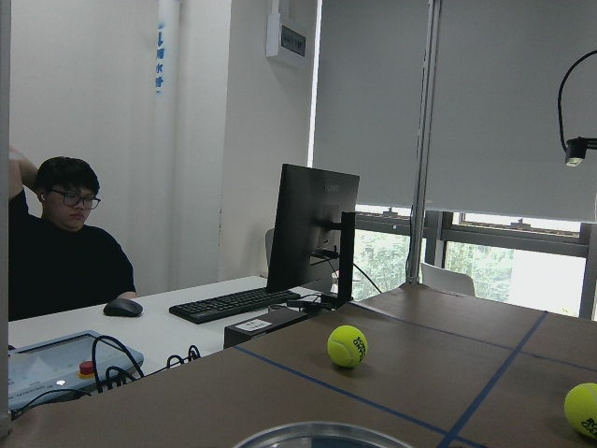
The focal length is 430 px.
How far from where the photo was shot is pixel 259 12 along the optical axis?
99.68 inches

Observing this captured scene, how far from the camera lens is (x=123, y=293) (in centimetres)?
160.6

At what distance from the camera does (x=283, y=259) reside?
3.529 ft

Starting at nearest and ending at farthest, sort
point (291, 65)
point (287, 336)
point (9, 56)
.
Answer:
point (9, 56)
point (287, 336)
point (291, 65)

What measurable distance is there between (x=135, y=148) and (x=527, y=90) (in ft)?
7.50

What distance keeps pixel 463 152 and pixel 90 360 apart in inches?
89.36

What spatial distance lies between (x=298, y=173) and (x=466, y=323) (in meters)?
0.54

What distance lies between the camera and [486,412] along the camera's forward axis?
61.0 cm

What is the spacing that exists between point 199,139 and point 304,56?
3.045 ft

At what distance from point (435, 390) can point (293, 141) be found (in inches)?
93.79

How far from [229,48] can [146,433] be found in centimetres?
222.4

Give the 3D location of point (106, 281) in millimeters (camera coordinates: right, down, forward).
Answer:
(-695, 209, 1566)

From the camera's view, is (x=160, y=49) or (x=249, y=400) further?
(x=160, y=49)

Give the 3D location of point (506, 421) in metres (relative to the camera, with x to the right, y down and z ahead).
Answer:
(0.285, 0.270, 0.590)

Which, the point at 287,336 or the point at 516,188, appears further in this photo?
the point at 516,188

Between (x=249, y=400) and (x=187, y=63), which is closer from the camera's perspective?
(x=249, y=400)

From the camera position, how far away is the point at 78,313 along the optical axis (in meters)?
1.21

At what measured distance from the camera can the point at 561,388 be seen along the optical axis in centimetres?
70.2

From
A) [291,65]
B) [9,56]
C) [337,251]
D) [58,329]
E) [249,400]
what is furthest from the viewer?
[291,65]

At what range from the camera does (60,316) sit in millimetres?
1169

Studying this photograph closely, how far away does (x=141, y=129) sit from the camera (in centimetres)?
264.3

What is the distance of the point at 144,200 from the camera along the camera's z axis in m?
2.64

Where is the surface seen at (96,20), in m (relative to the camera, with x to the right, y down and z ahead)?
(-1.139, -1.150, 2.444)
